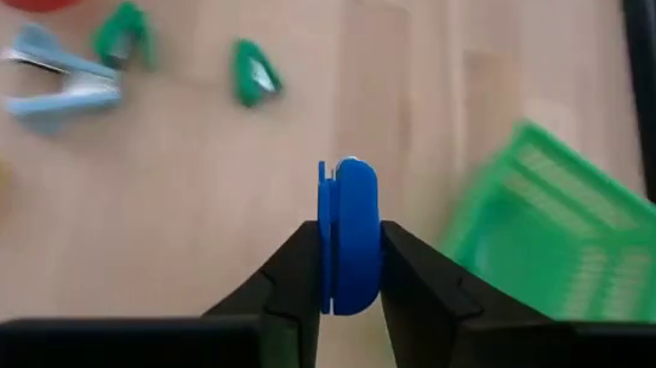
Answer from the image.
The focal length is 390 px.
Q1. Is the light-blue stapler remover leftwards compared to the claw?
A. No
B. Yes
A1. B

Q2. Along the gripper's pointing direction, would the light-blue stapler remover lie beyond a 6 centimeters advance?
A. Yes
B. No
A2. A

